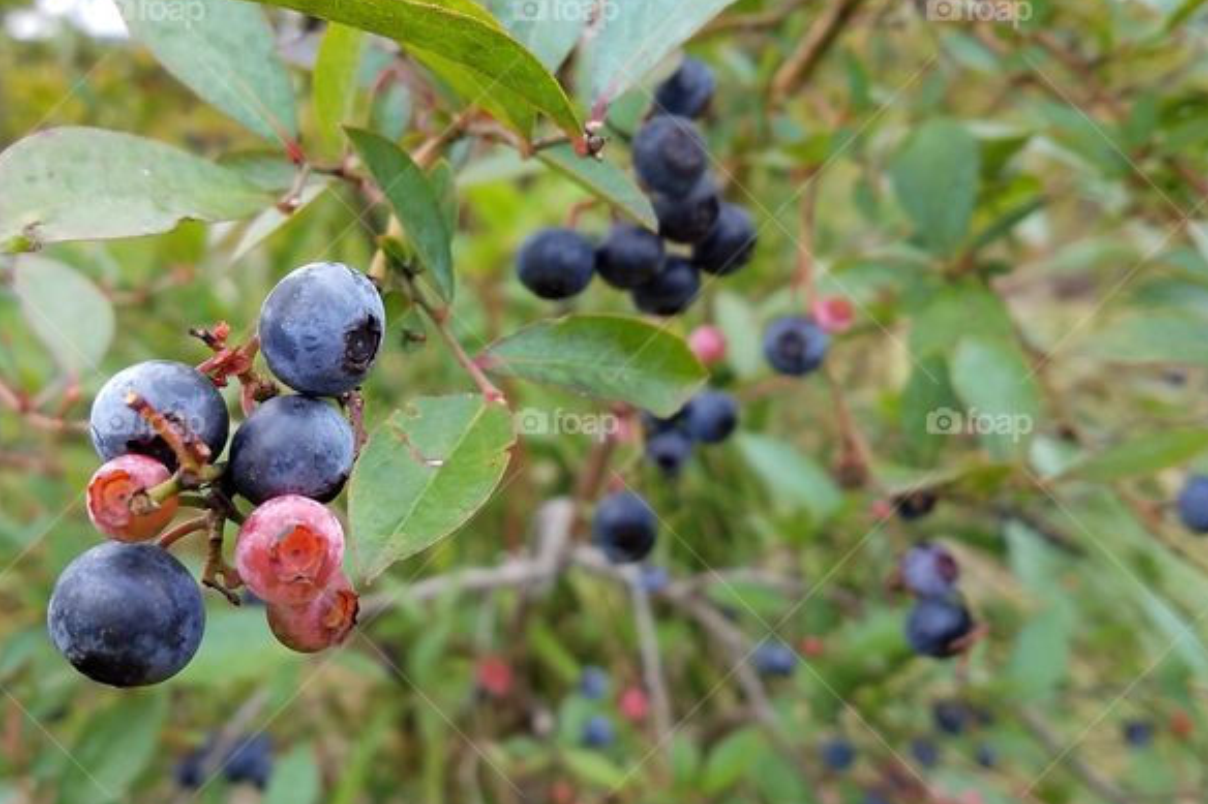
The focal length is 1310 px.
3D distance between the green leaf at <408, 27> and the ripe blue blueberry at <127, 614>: 5 centimeters.
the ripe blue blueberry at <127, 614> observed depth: 10 centimeters.
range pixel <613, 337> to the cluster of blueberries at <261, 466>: 4 centimeters.
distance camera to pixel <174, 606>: 10 centimeters.
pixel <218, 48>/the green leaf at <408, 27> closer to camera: The green leaf at <408, 27>.
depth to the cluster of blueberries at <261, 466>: 10 centimeters.
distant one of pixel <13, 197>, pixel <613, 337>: Pixel <613, 337>.
